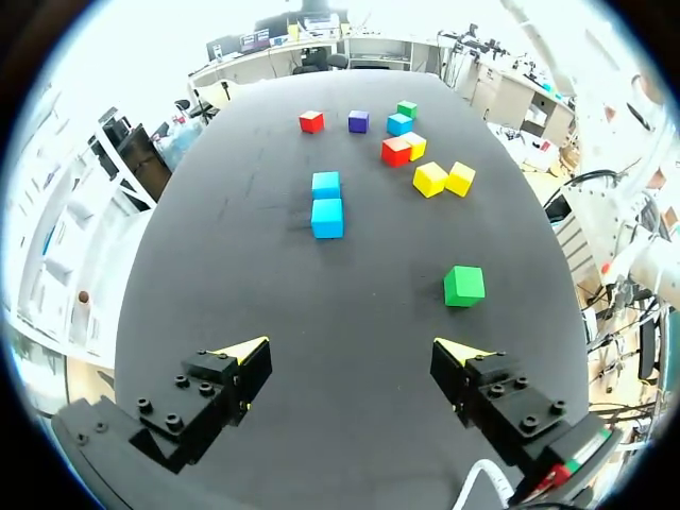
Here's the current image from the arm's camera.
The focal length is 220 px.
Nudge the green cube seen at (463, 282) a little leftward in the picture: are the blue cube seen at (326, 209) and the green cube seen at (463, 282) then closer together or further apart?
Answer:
Closer together
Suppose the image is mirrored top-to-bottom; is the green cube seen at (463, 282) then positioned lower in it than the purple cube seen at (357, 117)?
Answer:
No
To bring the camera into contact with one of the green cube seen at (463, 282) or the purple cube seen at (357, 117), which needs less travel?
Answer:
The green cube
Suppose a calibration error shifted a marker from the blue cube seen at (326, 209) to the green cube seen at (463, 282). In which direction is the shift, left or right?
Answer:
Right
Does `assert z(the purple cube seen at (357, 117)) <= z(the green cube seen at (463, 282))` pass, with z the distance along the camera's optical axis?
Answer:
No
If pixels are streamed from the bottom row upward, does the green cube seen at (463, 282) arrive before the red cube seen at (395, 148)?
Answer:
Yes
